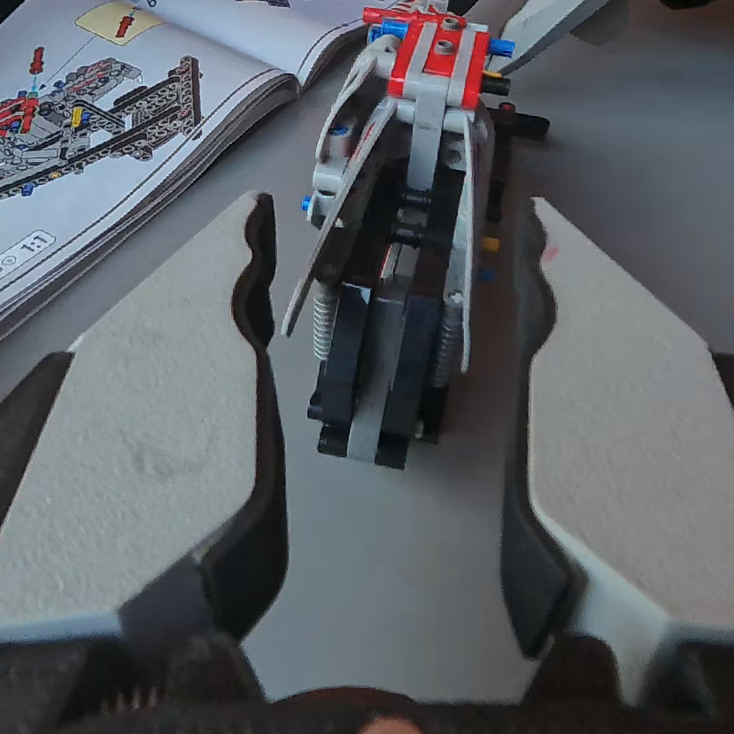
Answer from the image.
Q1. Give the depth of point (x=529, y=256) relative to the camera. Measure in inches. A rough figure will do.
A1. 5 inches

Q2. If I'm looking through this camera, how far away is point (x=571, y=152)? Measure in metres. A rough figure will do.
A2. 0.31 metres

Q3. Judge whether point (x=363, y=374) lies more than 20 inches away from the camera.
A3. No

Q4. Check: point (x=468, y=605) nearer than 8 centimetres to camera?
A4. No

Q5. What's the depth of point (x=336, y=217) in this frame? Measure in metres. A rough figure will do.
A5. 0.18 metres

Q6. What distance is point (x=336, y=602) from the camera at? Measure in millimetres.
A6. 200 millimetres

